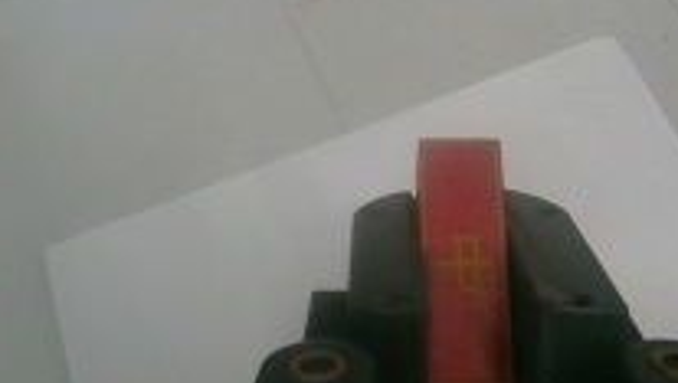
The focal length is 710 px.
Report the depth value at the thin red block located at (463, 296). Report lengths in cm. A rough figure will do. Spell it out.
Nine centimetres.
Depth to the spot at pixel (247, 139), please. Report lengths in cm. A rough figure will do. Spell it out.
Eighteen centimetres.
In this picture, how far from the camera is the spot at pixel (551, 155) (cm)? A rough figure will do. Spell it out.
Sixteen centimetres.
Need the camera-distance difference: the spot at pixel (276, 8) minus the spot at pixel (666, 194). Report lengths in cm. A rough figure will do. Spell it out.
Four centimetres.
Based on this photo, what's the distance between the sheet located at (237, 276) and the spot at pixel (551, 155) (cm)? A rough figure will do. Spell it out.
Eight centimetres.
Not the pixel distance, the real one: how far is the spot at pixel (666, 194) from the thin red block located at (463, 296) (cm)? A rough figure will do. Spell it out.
Nine centimetres.
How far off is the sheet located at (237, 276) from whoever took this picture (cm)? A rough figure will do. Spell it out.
Sixteen centimetres.
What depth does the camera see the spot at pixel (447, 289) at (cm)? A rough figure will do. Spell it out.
Nine centimetres.
